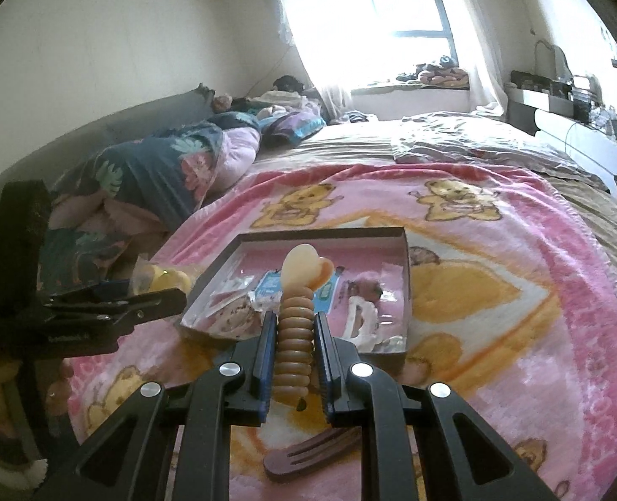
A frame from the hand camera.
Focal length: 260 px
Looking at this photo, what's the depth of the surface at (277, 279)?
Around 395 mm.
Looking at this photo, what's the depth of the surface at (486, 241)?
Around 355 mm.
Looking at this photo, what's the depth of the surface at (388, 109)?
Around 2363 mm.
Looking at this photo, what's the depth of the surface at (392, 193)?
Around 561 mm.
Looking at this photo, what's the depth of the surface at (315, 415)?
Around 211 mm.
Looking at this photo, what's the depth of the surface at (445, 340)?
Around 245 mm.
